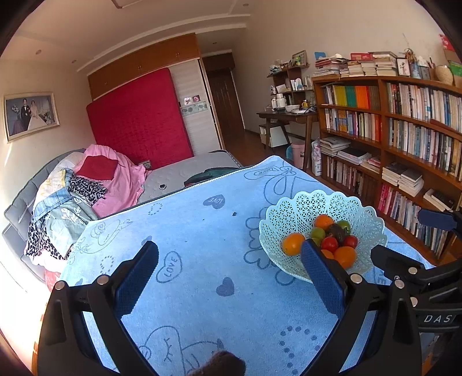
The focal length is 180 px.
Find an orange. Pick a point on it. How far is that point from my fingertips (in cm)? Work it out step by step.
Where the fingertips would meet: at (228, 237), depth ≈ 13.1 cm
Orange: at (292, 242), depth ≈ 26.2 cm
Forward = object depth - fingertip depth = 26.2 - 13.1 = 13.1 cm
Right of the fingertips ≈ 10.1 cm
Down from the fingertips ≈ 4.6 cm
Total distance = sqrt(forward^2 + right^2 + down^2) = sqrt(13.1^2 + 10.1^2 + 4.6^2) = 17.2 cm
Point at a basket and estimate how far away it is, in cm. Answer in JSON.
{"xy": [296, 214], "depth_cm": 33.3}
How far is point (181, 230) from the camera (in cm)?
41.8
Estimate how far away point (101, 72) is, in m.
2.322
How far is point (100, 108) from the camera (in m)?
2.455
